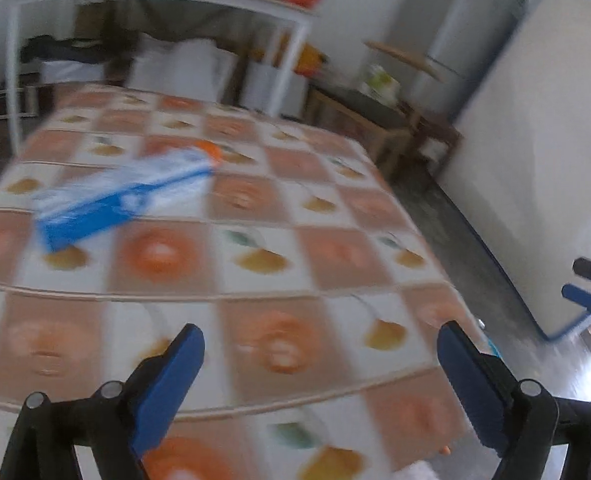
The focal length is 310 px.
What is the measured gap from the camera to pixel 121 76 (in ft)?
3.358

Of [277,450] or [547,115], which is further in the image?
[547,115]

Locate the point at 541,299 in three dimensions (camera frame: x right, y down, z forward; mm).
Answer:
(1216, 298, 1156)

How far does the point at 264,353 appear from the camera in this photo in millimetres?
231

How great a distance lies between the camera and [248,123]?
55.0cm

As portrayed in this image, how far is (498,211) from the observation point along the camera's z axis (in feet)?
4.767

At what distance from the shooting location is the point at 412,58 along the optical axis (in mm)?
1235

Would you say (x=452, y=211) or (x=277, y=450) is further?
(x=452, y=211)

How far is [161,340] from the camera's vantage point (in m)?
0.210

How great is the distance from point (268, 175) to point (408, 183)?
1566 millimetres

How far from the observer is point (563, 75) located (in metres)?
1.033

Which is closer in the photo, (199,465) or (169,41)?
(199,465)

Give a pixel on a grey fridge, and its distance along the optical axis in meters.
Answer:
(460, 15), 1.341 meters

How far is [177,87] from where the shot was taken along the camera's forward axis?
4.208 ft

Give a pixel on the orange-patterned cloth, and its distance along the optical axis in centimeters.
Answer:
[270,246], 32.6 centimeters

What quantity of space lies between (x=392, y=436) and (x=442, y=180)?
6.484ft

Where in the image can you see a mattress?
[586, 150]

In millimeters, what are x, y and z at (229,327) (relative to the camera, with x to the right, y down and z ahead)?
(-54, 70, 239)

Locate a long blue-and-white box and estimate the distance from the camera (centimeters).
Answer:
(124, 195), 26.1 centimeters

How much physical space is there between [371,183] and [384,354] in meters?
0.329

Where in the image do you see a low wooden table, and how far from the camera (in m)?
(365, 115), 1.186 m

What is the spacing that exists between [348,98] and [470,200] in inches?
38.71
